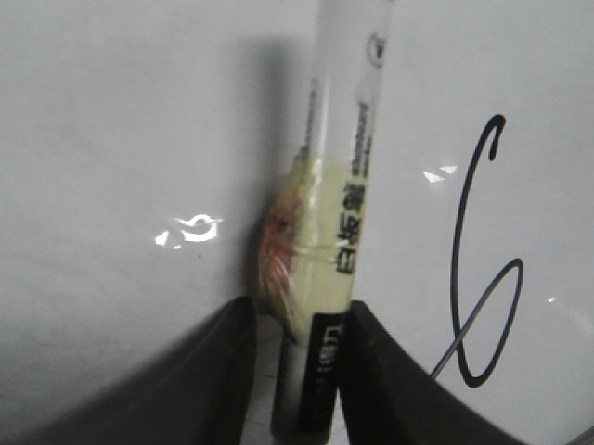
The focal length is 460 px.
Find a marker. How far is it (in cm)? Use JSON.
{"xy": [308, 252], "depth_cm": 9.0}
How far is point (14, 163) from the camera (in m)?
0.093
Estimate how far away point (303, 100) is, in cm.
11.8
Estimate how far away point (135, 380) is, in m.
0.109
